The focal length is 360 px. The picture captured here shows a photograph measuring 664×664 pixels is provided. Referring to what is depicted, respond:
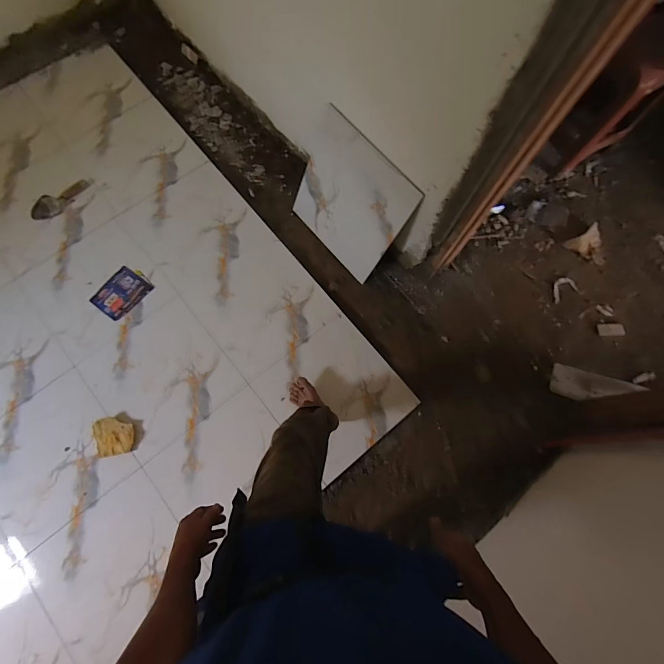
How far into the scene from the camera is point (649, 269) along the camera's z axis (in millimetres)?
1661

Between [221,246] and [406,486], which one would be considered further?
[221,246]

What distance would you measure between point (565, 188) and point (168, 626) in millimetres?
2128

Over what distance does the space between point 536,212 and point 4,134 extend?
2.550 metres

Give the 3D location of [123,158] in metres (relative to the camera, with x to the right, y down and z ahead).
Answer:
(-1.001, -0.828, 1.706)

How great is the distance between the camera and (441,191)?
3.801 feet

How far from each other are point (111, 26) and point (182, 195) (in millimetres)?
1132

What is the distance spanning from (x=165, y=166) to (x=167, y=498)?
148.3 cm

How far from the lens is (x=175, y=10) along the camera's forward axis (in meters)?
1.870

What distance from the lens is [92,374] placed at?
1401mm

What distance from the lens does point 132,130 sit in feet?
5.803

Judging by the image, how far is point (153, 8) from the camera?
1.898 meters

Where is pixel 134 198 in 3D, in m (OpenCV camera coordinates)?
(-0.907, -0.608, 1.631)

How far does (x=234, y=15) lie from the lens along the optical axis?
1665 mm

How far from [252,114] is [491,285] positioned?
1446 millimetres

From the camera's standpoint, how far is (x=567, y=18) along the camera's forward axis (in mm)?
661

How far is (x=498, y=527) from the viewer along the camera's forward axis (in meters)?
1.325

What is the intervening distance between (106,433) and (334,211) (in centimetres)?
125.0

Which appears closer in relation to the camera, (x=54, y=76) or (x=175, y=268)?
(x=175, y=268)

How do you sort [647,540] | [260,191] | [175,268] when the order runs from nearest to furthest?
[647,540] → [175,268] → [260,191]

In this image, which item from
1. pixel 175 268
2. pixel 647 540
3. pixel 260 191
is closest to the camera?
pixel 647 540

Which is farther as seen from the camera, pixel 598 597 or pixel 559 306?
pixel 559 306

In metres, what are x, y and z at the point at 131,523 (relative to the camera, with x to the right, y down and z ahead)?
(-0.710, 0.680, 1.219)
